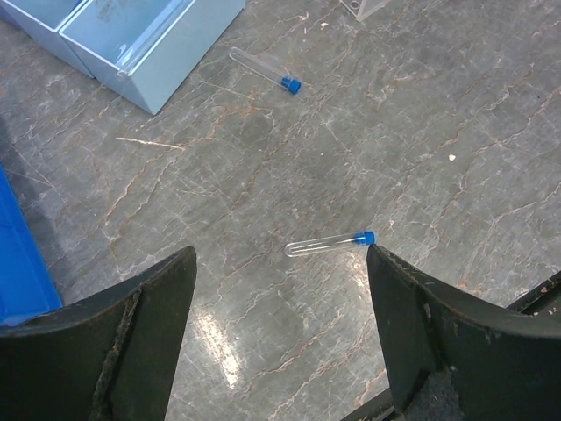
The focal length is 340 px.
Query: farther from camera: point (183, 184) than point (466, 371)? Yes or no?
Result: yes
Query: Compare the depth of point (476, 55) and point (56, 311); which is closer to the camera?
Result: point (56, 311)
Query: Which would the camera see as farther away: point (96, 311) or point (74, 190)?
Result: point (74, 190)
Query: Can you tell if point (55, 324) is more than 4 centimetres away from the camera? Yes or no?
Result: yes
